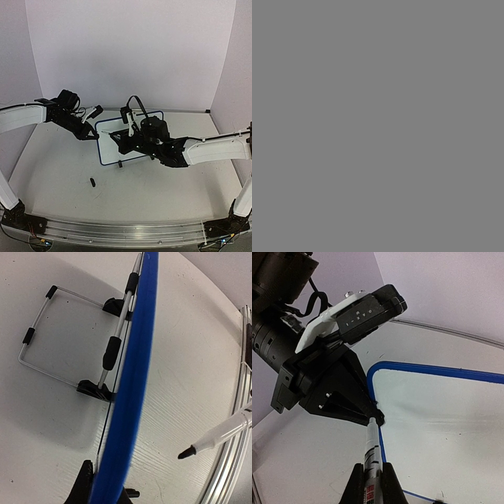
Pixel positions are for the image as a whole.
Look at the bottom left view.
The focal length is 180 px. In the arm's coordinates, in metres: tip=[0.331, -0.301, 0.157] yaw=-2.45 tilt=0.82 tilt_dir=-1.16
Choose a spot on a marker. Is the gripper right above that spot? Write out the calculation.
Marker: pixel (230, 428)
Where the gripper would land: (68, 446)
Gap right in the image ≈ 0.045 m
Gap up in the image ≈ 0.016 m
Image right, in the arm's axes = (cos(yaw), sin(yaw)) = (cos(-2.45), sin(-2.45)) = (-0.770, -0.638)
Image up, in the arm's axes = (-sin(yaw), cos(yaw)) = (0.638, -0.770)
Move = gap right · image right + gap up · image up = 0.045 · (-0.770, -0.638) + 0.016 · (0.638, -0.770) = (-0.024, -0.041) m
Goal = tip + move = (0.331, -0.301) + (-0.024, -0.041) = (0.307, -0.342) m
Length of the move = √((-0.024)² + (-0.041)²) = 0.048 m
Lined up (within 0.02 m)? 0.048 ≥ 0.02, so no
